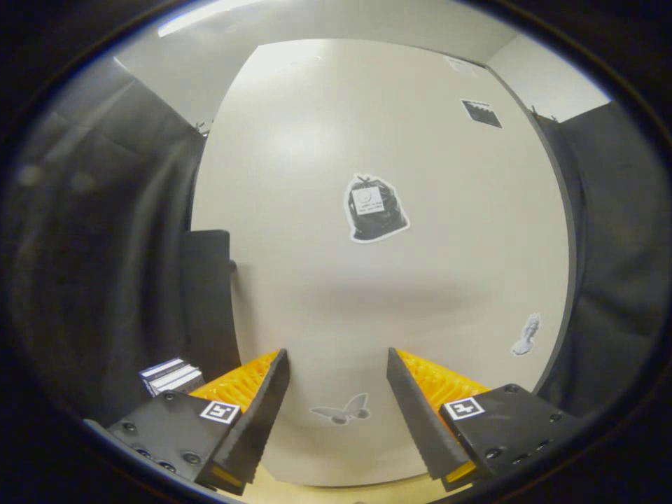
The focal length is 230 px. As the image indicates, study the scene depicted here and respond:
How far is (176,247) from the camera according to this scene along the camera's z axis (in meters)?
0.668

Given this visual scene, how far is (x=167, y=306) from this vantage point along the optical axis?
1.983 ft

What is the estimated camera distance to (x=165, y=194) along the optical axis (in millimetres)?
630

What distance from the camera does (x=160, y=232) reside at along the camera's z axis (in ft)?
2.014

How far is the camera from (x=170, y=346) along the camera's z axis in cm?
56.7

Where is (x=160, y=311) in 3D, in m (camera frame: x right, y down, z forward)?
(-0.586, 0.218, 0.573)

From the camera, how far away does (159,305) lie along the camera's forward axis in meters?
0.575

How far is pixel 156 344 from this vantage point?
51.9 centimetres

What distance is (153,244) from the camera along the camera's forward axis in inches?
23.09

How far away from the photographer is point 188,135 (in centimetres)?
69.7
